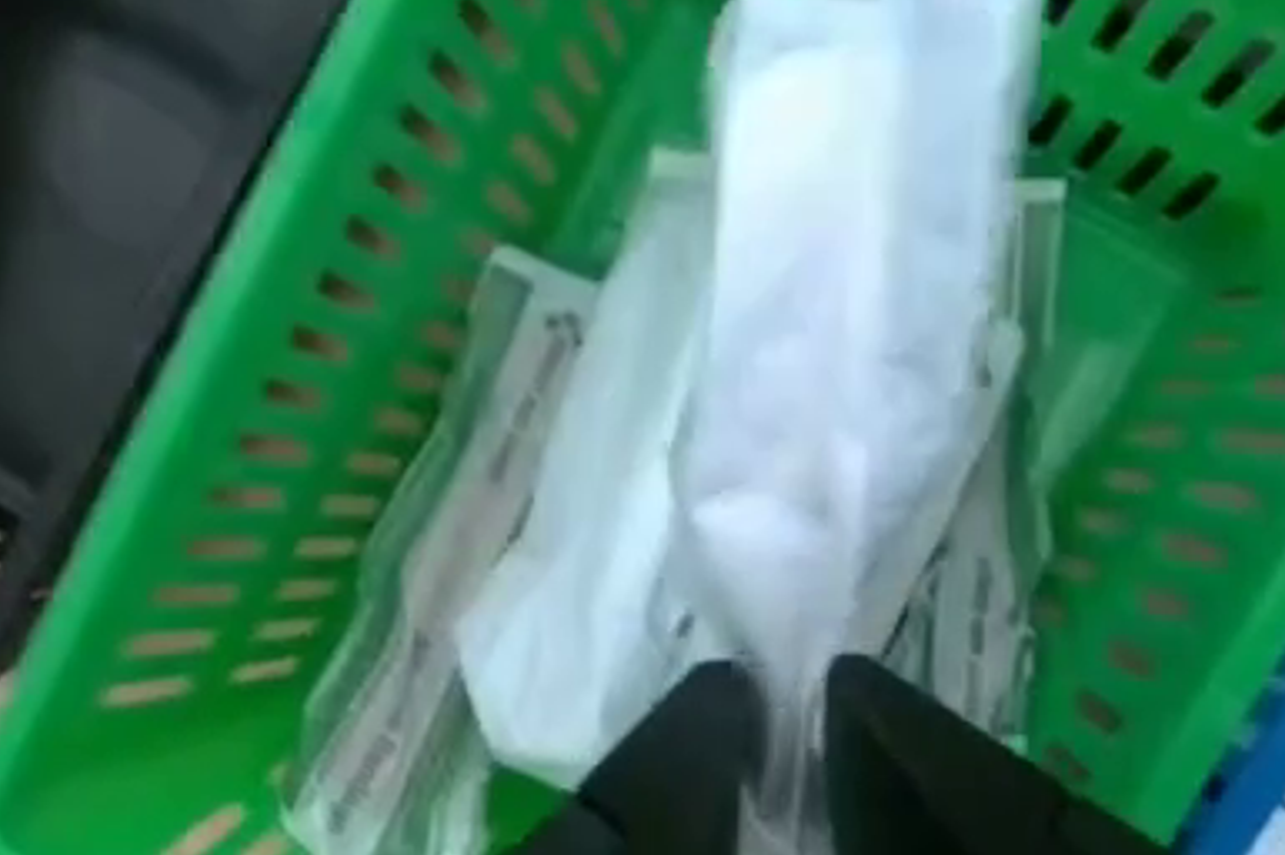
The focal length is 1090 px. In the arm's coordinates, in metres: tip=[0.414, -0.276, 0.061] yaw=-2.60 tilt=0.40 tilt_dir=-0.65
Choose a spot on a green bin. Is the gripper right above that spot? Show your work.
Green bin: at (1239, 409)
Where the gripper would land: (797, 641)
Gap right in the picture ≈ 0.053 m
Gap up in the picture ≈ 0.031 m
Picture right, in the arm's axes = (cos(yaw), sin(yaw)) = (cos(-2.60), sin(-2.60)) = (-0.857, -0.516)
Picture up, in the arm's axes = (-sin(yaw), cos(yaw)) = (0.516, -0.857)
Move = gap right · picture right + gap up · picture up = 0.053 · (-0.857, -0.516) + 0.031 · (0.516, -0.857) = (-0.029, -0.054) m
Goal = tip + move = (0.414, -0.276) + (-0.029, -0.054) = (0.385, -0.330) m
Distance to move = √((-0.029)² + (-0.054)²) = 0.061 m
Lined up (within 0.02 m)? 0.061 ≥ 0.02, so no
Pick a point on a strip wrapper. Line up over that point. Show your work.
Strip wrapper: at (842, 375)
Where the gripper would land: (797, 641)
Gap right in the picture ≈ 0.006 m
Gap up in the picture ≈ 0.033 m
Picture right, in the arm's axes = (cos(yaw), sin(yaw)) = (cos(-2.60), sin(-2.60)) = (-0.857, -0.516)
Picture up, in the arm's axes = (-sin(yaw), cos(yaw)) = (0.516, -0.857)
Move = gap right · picture right + gap up · picture up = 0.006 · (-0.857, -0.516) + 0.033 · (0.516, -0.857) = (0.012, -0.031) m
Goal = tip + move = (0.414, -0.276) + (0.012, -0.031) = (0.426, -0.307) m
Distance to move = √(0.012² + (-0.031)²) = 0.033 m
Lined up already (within 0.02 m)? 0.033 ≥ 0.02, so no
